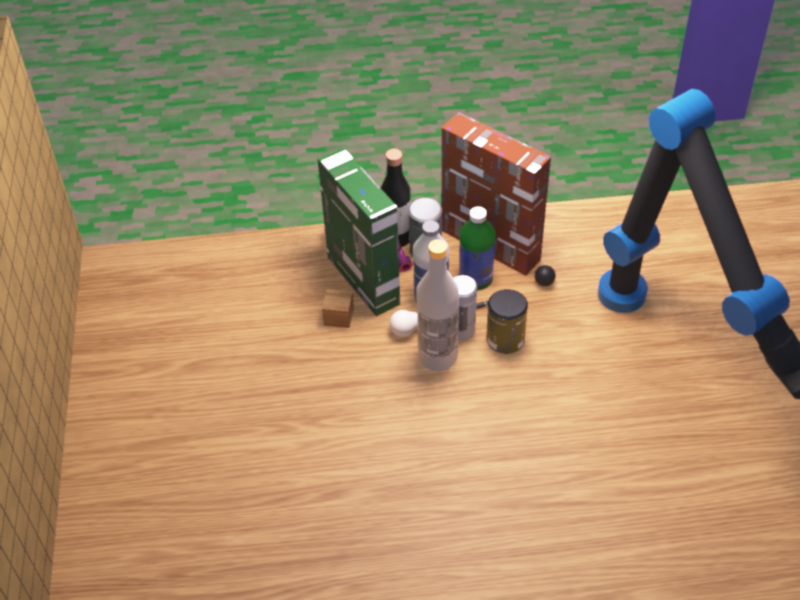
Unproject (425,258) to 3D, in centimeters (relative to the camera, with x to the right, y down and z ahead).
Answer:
(4.8, -7.8, 221.1)

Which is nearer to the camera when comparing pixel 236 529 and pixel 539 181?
pixel 236 529

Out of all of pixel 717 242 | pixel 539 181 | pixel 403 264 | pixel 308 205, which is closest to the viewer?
pixel 717 242

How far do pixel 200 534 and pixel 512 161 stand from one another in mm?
867

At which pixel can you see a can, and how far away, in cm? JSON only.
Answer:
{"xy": [506, 321], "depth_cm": 216.2}

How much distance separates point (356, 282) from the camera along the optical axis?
2320 millimetres

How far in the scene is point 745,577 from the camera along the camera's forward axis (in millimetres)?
1927

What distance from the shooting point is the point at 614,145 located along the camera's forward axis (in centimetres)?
398.3

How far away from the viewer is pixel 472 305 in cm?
219.1

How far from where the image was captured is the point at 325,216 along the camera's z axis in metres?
2.31

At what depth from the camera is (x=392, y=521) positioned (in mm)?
2011

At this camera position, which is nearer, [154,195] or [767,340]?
[767,340]

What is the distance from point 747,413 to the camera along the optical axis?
84.15 inches

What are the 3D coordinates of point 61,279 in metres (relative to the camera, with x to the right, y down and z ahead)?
(-0.640, -0.039, 2.234)

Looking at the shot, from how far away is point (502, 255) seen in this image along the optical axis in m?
2.37

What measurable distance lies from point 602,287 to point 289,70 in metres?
2.29

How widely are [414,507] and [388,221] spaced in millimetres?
511

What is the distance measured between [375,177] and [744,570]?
2.24 m

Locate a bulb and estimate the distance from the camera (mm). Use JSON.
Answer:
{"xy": [403, 323], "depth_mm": 2236}
